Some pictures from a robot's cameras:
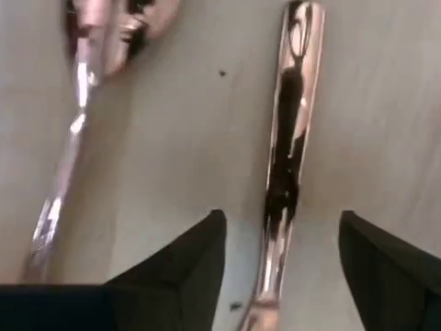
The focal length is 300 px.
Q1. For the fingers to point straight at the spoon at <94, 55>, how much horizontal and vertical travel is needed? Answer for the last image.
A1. The offset is 64 mm left and 56 mm up.

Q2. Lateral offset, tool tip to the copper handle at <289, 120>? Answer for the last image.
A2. 3 mm right or so.

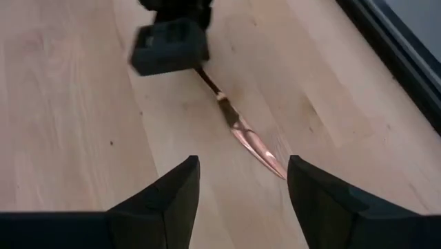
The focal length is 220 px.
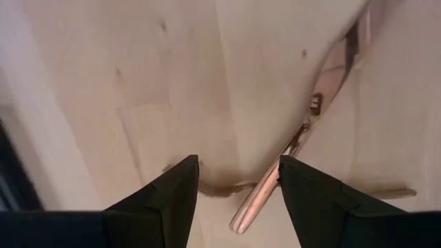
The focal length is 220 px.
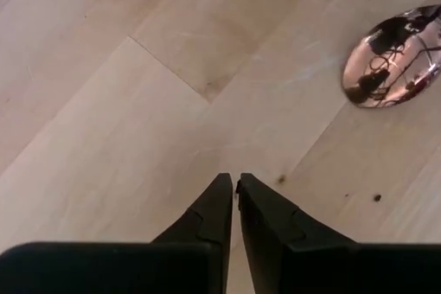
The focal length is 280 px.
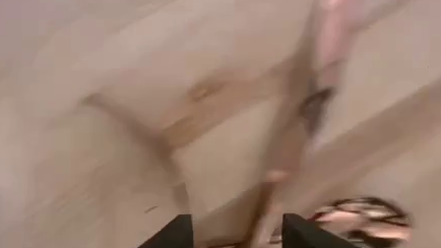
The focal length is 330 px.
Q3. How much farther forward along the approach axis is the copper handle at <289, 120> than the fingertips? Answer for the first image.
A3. About 10 mm along the axis.

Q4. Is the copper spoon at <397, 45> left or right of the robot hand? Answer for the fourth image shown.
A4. Right, judging by the image.

